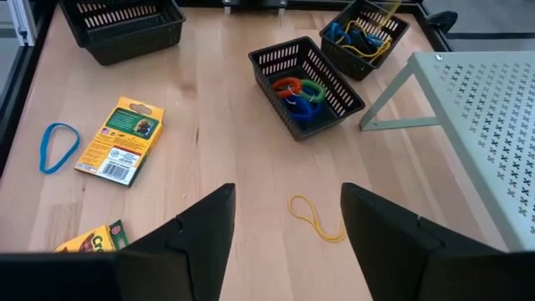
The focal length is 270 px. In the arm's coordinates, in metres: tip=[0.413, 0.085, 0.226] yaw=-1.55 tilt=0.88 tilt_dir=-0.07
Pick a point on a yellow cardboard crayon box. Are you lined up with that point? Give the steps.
Yellow cardboard crayon box: at (115, 153)
Where the gripper would land if lowered vertically: (252, 265)
Error right in the image ≈ -0.180 m
Error up in the image ≈ 0.127 m
Image right, in the arm's axes = (cos(yaw), sin(yaw)) = (cos(-1.55), sin(-1.55)) = (0.021, -1.000)
Image up, in the arm's axes = (-sin(yaw), cos(yaw)) = (1.000, 0.021)
Move = error right × image right + error up × image up = -0.180 × (0.021, -1.000) + 0.127 × (1.000, 0.021) = (0.123, 0.183) m
New position = tip + move = (0.413, 0.085) + (0.123, 0.183) = (0.536, 0.268) m
Distance to move = √(0.123² + 0.183²) = 0.220 m
Lined up (within 0.02 m)? 0.220 ≥ 0.02, so no
